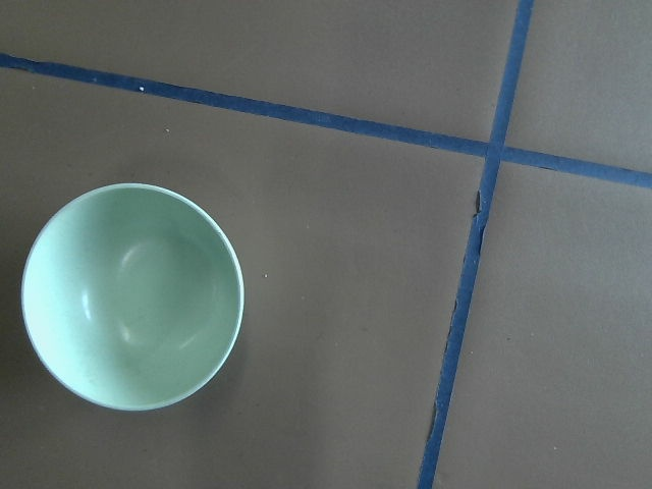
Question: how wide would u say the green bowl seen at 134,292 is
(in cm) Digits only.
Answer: 13

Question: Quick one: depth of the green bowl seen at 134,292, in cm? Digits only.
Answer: 32

